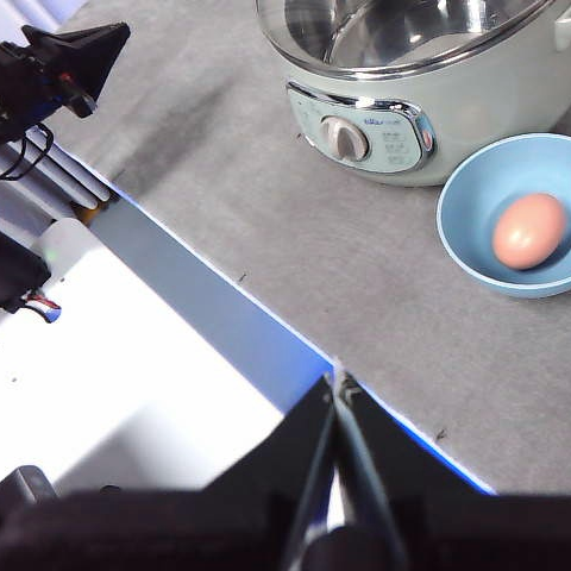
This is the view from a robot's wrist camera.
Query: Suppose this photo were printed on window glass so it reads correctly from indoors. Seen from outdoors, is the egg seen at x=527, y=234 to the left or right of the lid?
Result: left
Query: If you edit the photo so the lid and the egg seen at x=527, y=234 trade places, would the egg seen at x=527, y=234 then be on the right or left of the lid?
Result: left
